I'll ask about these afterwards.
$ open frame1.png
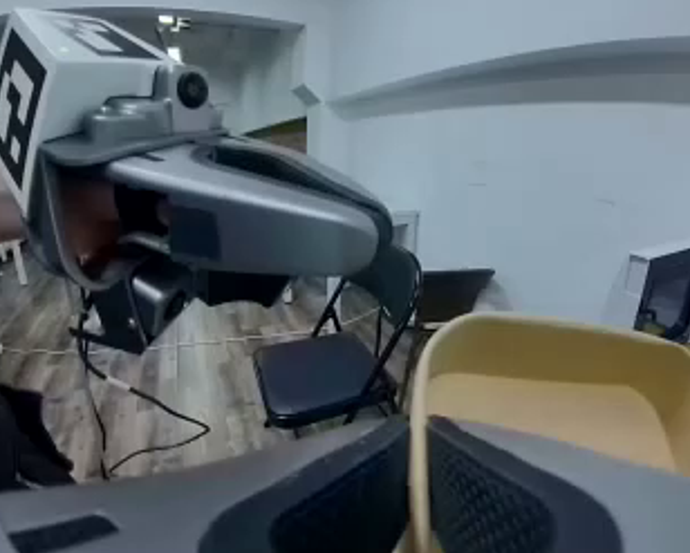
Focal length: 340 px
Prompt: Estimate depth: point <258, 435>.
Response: Approx. 1.37 m.

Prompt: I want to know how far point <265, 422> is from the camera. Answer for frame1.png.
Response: Approx. 1.44 m.

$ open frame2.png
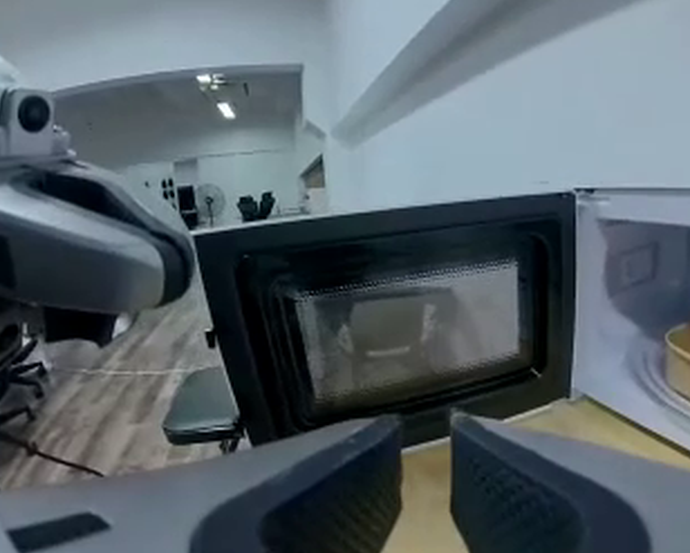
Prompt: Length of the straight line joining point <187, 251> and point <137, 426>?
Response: Approx. 1.98 m.

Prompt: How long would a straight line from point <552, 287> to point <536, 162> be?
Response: Approx. 0.59 m.

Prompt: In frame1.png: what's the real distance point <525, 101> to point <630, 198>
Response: Approx. 0.60 m.

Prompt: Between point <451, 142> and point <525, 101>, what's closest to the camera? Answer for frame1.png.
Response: Point <525, 101>.

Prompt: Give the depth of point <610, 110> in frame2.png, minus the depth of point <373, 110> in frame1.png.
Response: -1.80 m.

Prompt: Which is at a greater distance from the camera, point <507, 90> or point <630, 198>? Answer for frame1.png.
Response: Point <507, 90>.

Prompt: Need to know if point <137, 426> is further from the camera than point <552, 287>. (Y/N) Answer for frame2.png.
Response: Y.

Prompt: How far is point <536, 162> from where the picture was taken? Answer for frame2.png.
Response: Approx. 0.73 m.

